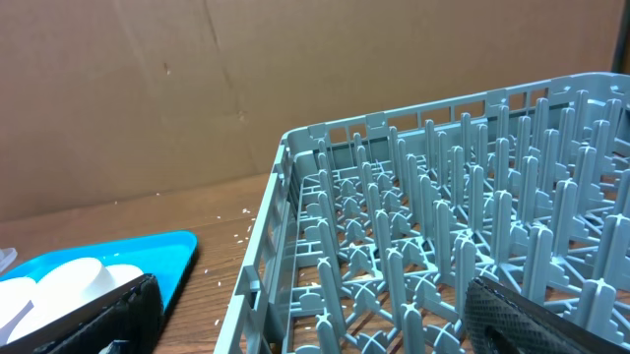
the teal tray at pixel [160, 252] L/R of the gripper: left
the teal tray z distance from camera: 45.8 centimeters
